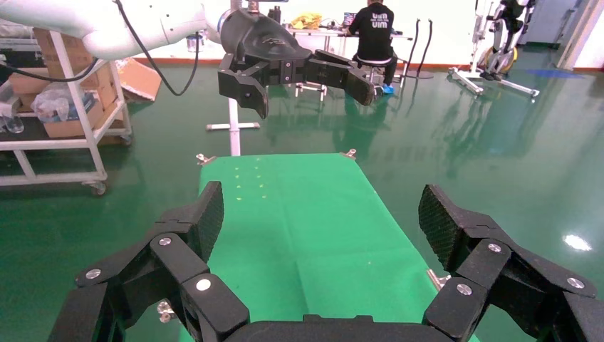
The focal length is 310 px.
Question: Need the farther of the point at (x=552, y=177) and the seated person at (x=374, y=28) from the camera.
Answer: The seated person at (x=374, y=28).

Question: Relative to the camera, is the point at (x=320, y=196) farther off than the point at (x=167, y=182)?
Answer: No.

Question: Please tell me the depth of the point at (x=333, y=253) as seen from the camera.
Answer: 0.86 m.

